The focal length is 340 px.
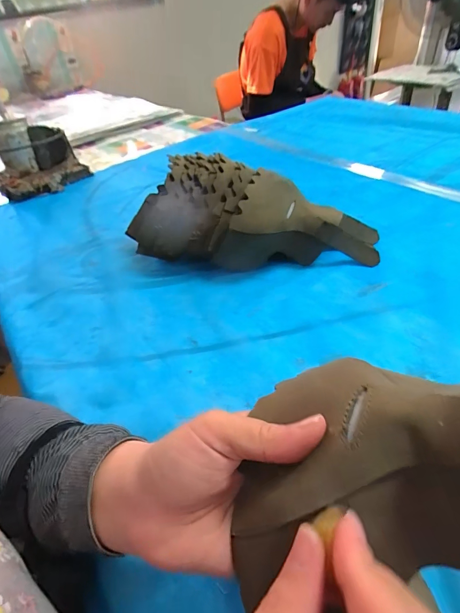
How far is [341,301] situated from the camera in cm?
45.5

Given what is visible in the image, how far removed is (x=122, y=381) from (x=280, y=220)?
0.296 m

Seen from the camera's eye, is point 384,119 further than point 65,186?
Yes

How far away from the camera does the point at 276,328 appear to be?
1.394 feet

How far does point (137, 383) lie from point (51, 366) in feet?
0.391

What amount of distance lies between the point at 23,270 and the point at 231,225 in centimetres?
37.7

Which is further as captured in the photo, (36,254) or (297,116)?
(297,116)

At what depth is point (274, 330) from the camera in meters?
0.423

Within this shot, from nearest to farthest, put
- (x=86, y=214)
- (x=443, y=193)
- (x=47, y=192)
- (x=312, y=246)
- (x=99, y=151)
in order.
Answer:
(x=312, y=246), (x=443, y=193), (x=86, y=214), (x=47, y=192), (x=99, y=151)

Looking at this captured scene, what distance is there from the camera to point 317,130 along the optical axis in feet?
3.523

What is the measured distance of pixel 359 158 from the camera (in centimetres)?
85.4

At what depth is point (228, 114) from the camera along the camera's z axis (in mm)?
2504

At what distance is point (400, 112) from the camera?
3.866ft

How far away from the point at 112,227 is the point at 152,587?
0.590 m

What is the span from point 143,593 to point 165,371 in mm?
199

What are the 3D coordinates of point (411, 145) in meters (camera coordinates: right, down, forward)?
(0.490, -0.435, 0.926)

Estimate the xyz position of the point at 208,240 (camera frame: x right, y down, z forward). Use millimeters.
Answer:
(-30, -94, 490)

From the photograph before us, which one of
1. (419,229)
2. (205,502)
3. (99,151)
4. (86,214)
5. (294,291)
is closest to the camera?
(205,502)

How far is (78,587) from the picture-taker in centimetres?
24.5

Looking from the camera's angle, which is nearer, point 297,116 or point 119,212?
point 119,212

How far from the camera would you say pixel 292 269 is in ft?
1.697

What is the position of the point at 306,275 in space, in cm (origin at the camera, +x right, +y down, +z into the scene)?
(11.2, -4.6, 50.1)

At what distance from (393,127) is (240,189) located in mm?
875
